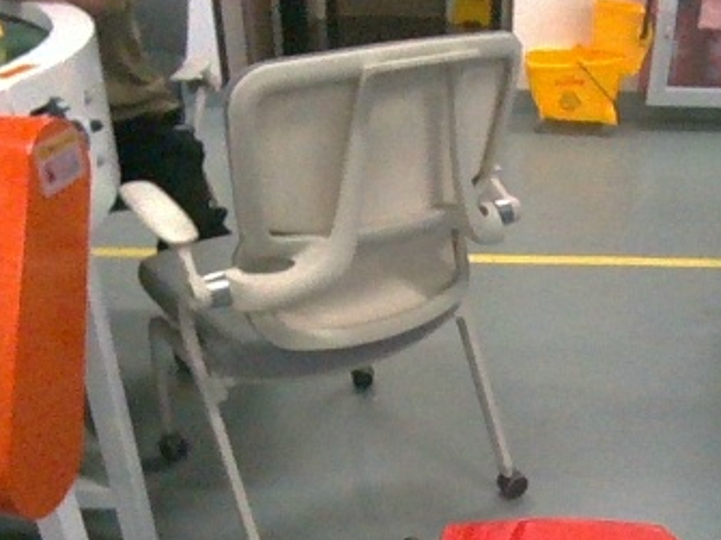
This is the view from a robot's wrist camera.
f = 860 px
Q: The beige wheeled chair at (x=351, y=196) is how far from the camera, in millimeters? Format: JSON
A: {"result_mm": 1147}
Q: Along the viewing direction, how far away is the orange guard at (x=7, y=317), in millimeters? Format: JSON
A: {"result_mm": 963}
Q: quick q: pixel (x=252, y=119) under 500 mm from the cam? Format: JSON
A: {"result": false}
Q: Along the viewing direction, how far away is pixel (x=246, y=345), in millimeters? Format: JSON
A: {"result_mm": 1316}
